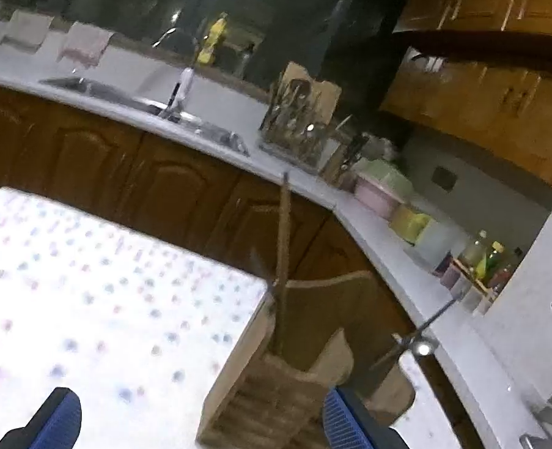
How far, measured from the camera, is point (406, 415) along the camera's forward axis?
0.48m

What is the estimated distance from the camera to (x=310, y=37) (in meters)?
1.78

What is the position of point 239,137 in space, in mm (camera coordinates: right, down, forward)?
(-150, -385, 1632)

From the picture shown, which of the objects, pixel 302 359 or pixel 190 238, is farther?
pixel 190 238

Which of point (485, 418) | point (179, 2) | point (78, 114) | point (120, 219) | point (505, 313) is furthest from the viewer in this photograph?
point (179, 2)

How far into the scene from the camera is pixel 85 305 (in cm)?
35.5

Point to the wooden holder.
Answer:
(279,409)

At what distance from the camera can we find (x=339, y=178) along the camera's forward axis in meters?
1.73

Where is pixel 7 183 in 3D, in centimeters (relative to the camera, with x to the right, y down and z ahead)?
(-93.6, -18.6, 109.5)

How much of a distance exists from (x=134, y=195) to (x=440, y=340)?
1.03 meters

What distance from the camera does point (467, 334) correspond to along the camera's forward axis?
0.84 meters

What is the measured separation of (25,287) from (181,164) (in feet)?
3.05

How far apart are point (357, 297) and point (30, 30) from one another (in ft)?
6.00

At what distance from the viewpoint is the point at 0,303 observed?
287 millimetres

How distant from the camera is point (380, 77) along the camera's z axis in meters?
1.93

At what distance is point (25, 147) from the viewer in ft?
3.50

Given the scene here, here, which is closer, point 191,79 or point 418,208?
point 191,79

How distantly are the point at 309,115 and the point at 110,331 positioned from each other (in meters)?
1.40
